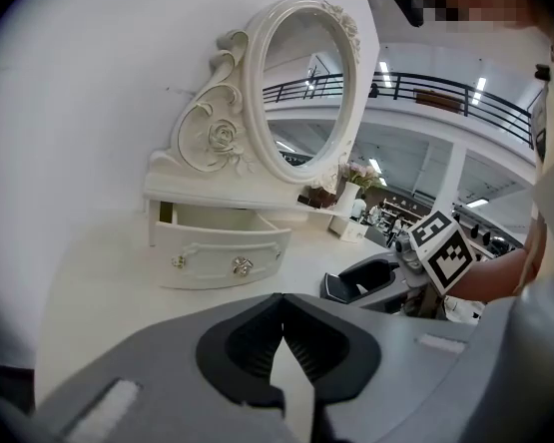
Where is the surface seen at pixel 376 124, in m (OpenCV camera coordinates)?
(1.665, -1.637, 1.981)

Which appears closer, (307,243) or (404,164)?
(307,243)

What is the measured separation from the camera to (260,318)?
7.4 cm

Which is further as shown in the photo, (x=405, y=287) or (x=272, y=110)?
(x=272, y=110)

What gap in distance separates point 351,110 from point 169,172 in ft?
2.329

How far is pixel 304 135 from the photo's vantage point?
3.559 m

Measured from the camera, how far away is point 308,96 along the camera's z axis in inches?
121.26

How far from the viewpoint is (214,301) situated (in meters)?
0.150

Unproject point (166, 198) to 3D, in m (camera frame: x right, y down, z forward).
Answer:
(-0.131, -0.028, 0.154)

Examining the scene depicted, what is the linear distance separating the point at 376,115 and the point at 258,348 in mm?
3125

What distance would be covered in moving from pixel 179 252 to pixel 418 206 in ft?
18.061

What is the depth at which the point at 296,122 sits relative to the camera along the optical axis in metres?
3.317

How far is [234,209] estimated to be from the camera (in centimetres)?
25.2

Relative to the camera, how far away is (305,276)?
0.837 feet

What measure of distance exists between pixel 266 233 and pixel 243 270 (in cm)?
5.2

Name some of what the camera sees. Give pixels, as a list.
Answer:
- oval mirror (307, 100)

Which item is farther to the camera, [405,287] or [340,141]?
[340,141]

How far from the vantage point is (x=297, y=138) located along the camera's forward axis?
3.670 metres
